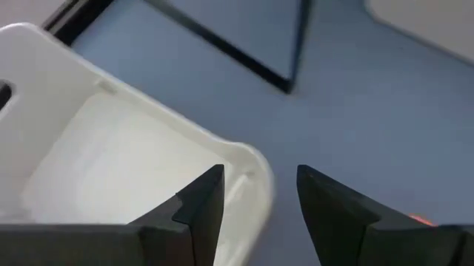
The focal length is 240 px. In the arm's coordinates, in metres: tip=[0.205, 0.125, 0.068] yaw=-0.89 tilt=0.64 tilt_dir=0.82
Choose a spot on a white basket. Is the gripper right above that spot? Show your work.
White basket: at (102, 151)
Where the gripper would land: (263, 188)
Gap right in the picture ~ -0.136 m
Gap up in the picture ~ 0.031 m
Picture right, in the arm's axes = (cos(yaw), sin(yaw)) = (cos(-0.89), sin(-0.89)) = (0.629, -0.777)
Picture up, in the arm's axes = (-sin(yaw), cos(yaw)) = (0.777, 0.629)
Move = gap right * picture right + gap up * picture up = -0.136 * (0.629, -0.777) + 0.031 * (0.777, 0.629) = (-0.061, 0.125) m
Target = tip + move = (0.205, 0.125) + (-0.061, 0.125) = (0.144, 0.250) m
Distance to move = sqrt((-0.061)**2 + 0.125**2) = 0.139 m
Lined up (within 0.02 m)? 0.139 >= 0.02, so no
